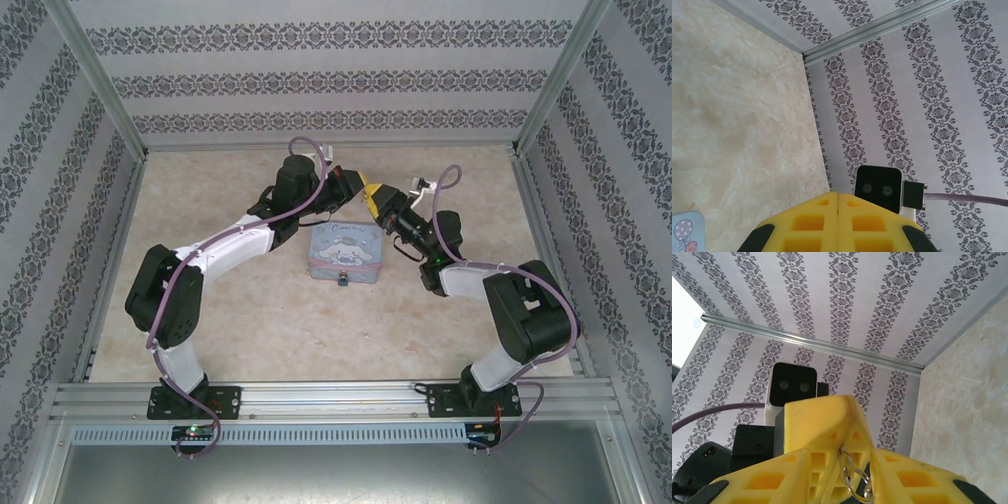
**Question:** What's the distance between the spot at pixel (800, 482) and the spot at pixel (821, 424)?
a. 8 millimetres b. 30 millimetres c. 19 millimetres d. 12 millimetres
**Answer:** b. 30 millimetres

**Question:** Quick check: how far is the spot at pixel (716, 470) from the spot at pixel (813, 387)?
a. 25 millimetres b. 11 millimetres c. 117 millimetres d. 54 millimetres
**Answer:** c. 117 millimetres

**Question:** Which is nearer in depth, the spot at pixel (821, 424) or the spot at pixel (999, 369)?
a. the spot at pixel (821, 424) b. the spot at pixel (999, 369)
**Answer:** a. the spot at pixel (821, 424)

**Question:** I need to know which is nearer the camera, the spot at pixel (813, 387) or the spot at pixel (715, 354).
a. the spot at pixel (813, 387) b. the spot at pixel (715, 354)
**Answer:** a. the spot at pixel (813, 387)

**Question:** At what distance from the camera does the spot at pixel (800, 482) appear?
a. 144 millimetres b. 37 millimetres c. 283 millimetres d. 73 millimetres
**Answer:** d. 73 millimetres

